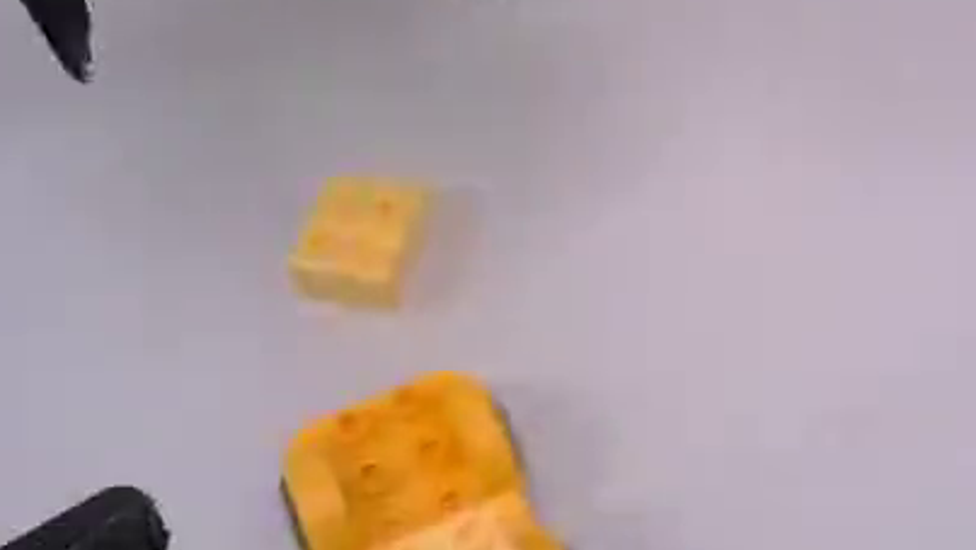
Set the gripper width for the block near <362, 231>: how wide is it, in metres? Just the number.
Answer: 0.035
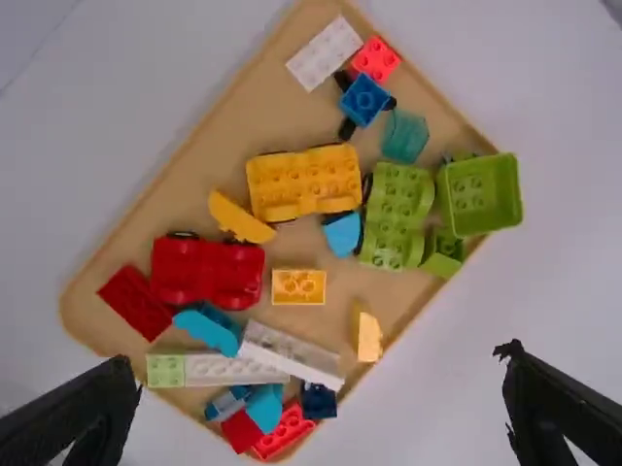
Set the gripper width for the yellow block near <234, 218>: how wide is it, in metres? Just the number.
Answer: 0.020
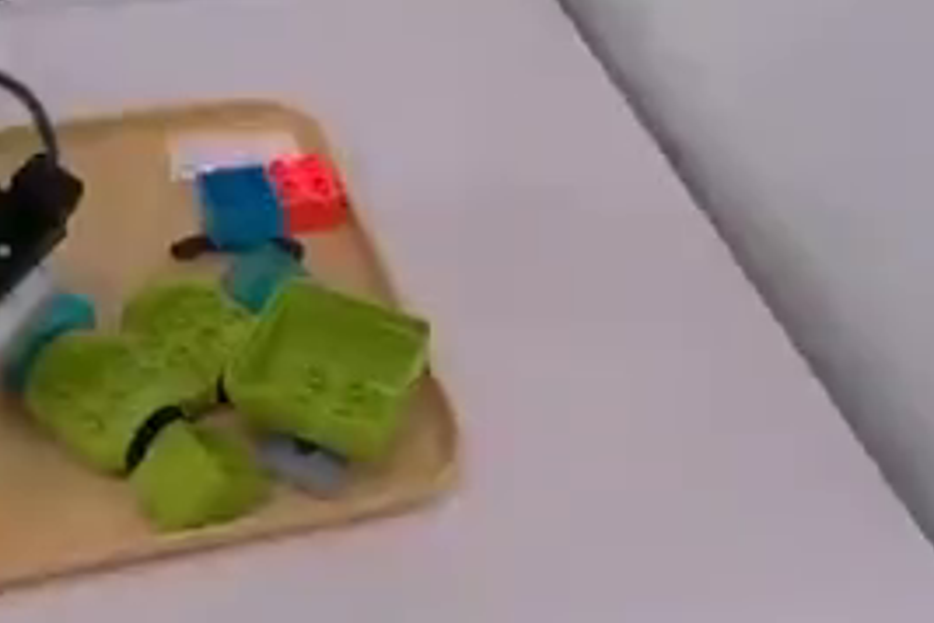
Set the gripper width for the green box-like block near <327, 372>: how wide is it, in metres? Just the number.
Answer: 0.065
